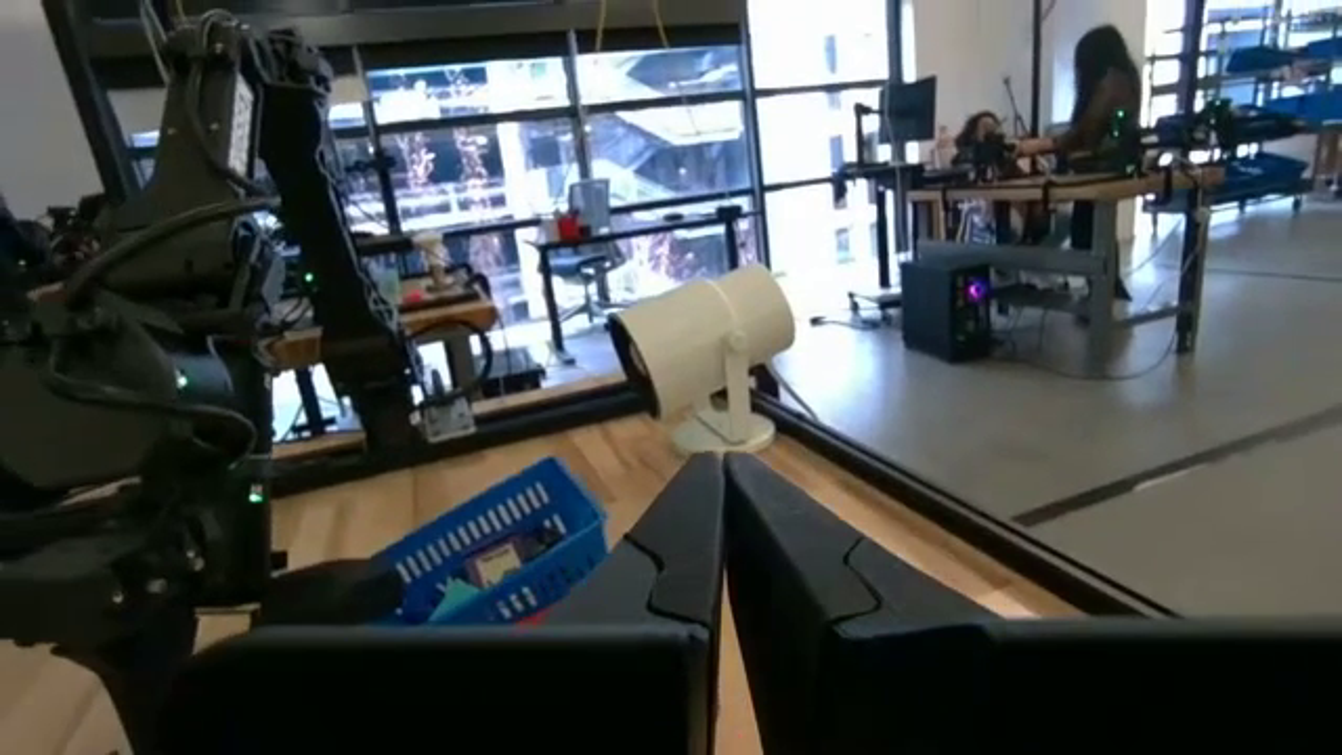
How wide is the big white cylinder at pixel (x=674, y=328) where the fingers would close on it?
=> 96 mm.
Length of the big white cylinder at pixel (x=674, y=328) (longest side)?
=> 163 mm.
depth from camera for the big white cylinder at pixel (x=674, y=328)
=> 602 mm.
